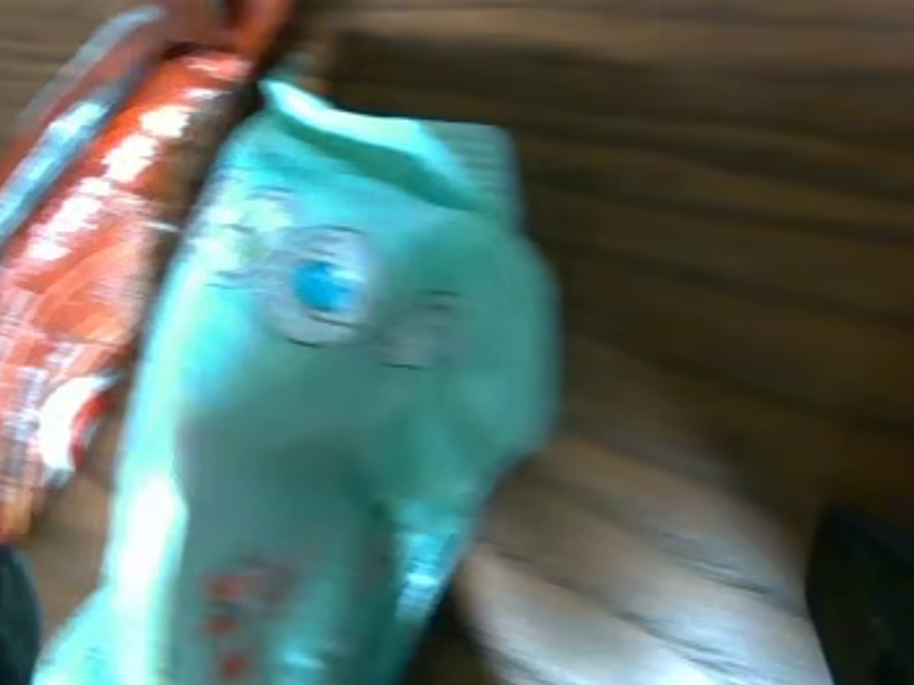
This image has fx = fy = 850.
alignment offset from the tool axis to the packet at pixel (11, 334)	6 cm to the left, 1 cm up
